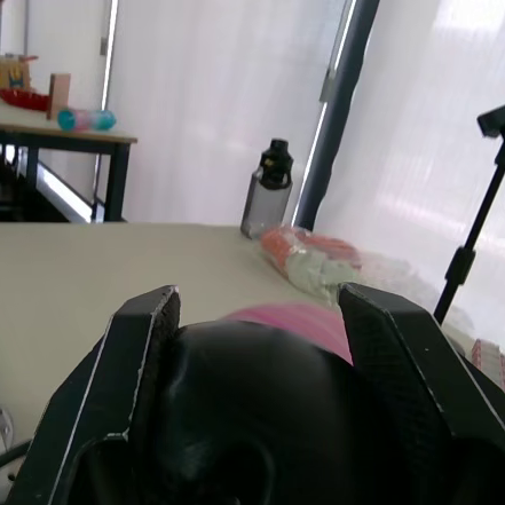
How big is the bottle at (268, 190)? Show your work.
Physical span ≈ 20.8 cm
Edges: (258, 237), (281, 140)
Apparent span = √((281 − 258)² + (237 − 140)²) = 100 px
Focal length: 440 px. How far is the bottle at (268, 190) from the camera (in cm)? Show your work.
Distance from the camera = focal length × physical span ÷ apparent span = 440 × 20.8 ÷ 100 = 91.5 cm
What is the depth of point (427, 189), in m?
0.906
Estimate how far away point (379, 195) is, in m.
1.001
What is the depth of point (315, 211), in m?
1.146
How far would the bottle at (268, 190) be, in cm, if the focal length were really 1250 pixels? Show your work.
Distance from the camera = focal length × physical span ÷ apparent span = 1250 × 20.8 ÷ 100 = 260.0 cm
